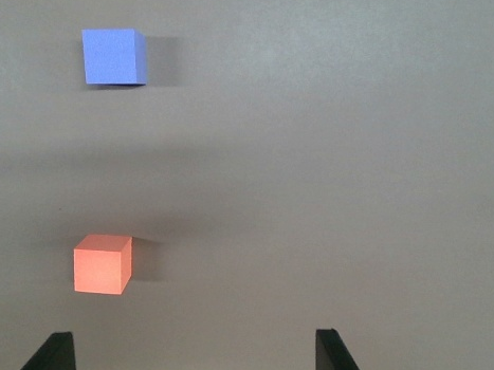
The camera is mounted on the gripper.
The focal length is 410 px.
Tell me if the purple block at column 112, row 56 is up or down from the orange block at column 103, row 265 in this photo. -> up
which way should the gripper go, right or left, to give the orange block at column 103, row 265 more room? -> right
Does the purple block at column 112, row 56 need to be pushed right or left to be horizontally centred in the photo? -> right
